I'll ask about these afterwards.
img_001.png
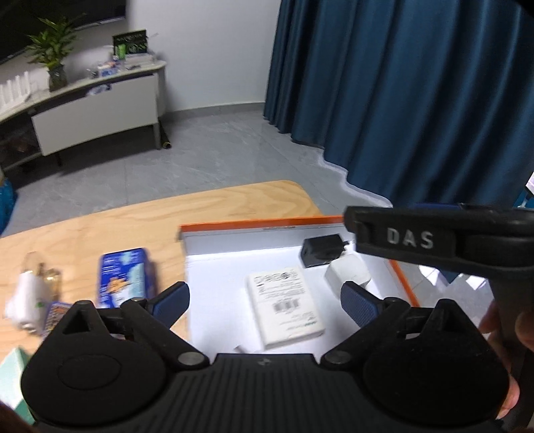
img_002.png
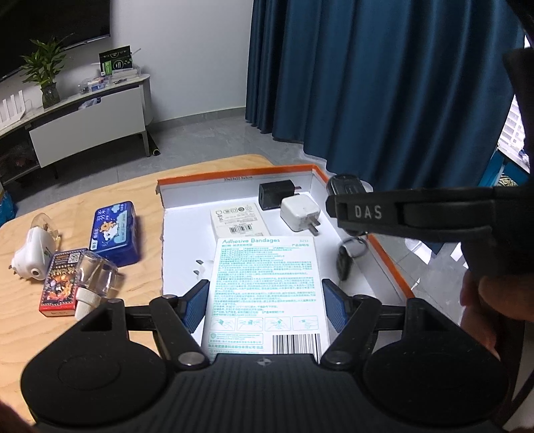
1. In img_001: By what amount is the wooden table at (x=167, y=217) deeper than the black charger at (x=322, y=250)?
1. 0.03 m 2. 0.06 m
2.
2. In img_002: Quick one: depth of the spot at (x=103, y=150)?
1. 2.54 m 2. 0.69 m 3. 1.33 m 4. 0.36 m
3.
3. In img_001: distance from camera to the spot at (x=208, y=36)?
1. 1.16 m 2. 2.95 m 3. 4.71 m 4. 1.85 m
1.
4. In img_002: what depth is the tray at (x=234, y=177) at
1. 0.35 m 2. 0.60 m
1.
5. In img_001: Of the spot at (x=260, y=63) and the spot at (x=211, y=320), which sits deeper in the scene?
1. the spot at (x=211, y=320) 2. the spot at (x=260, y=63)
2.
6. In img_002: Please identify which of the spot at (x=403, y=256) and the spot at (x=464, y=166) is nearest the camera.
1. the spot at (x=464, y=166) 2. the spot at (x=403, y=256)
1.
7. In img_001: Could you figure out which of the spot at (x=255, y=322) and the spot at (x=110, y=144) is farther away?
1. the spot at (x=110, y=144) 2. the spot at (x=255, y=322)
1.
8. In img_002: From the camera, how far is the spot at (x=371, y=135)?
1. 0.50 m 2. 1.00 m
2.
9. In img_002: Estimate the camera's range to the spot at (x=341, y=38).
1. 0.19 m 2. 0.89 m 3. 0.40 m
2.
